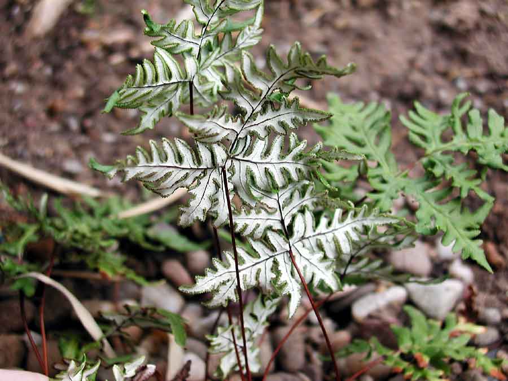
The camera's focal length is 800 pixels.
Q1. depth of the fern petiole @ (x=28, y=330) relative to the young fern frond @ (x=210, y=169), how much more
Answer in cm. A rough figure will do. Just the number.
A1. 4

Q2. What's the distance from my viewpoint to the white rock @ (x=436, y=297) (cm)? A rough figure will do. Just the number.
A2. 31

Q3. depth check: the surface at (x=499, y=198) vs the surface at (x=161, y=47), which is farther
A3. surface at (x=499, y=198)

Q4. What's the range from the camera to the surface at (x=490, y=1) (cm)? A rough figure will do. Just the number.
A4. 42

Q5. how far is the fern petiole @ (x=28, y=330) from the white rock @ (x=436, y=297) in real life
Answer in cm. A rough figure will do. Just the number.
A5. 15

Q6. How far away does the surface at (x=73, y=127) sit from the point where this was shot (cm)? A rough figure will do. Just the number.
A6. 39

